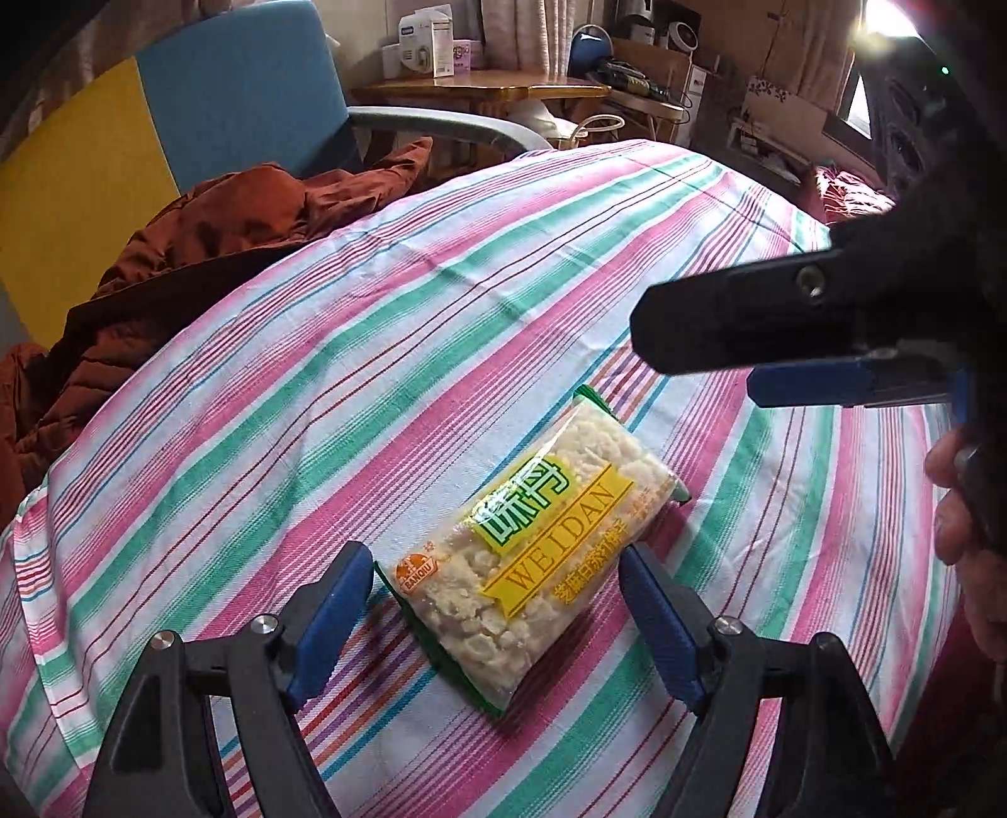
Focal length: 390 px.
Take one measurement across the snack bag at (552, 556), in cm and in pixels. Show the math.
True span ~ 4.7 cm
Opposite edges: (489, 485), (590, 600)
Span in pixels = sqrt((590 - 489)**2 + (600 - 485)**2) = 153 px
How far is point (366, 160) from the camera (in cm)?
85.8
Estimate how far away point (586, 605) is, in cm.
10.9
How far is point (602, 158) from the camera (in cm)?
33.9
